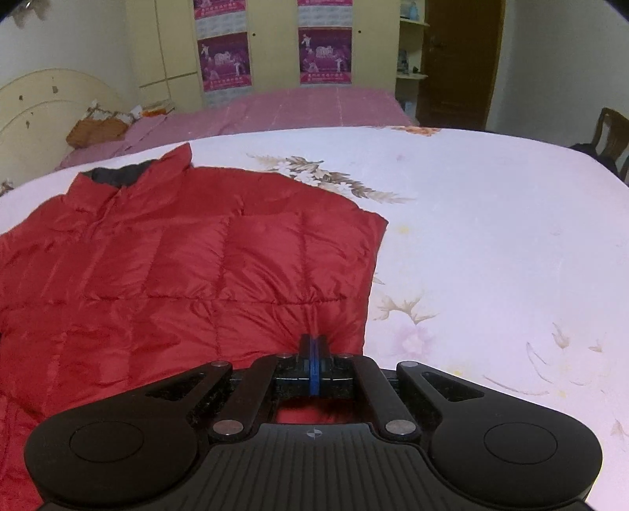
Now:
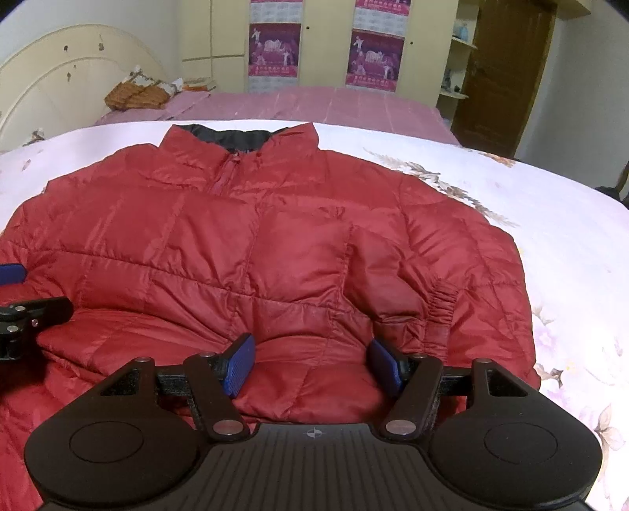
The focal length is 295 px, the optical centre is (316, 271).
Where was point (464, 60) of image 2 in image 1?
[419, 39]
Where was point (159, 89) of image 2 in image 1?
[116, 120]
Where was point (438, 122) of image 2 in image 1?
[394, 105]
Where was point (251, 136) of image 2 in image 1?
[137, 169]
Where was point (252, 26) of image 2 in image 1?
[200, 42]
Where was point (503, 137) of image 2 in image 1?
[472, 109]
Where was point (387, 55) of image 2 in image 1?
[337, 48]
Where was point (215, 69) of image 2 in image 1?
[172, 90]
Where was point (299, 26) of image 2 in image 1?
[245, 34]
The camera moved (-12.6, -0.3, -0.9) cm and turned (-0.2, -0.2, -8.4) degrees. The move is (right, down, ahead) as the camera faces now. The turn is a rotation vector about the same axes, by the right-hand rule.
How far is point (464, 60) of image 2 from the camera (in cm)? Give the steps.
Same point in image 1: (419, 39)
Lens distortion: too large to triangulate
Depth ≈ 189.7 cm
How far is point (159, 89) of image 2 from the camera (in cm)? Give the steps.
Same point in image 1: (116, 120)
Lens distortion: too large to triangulate
Depth ≈ 128.7 cm
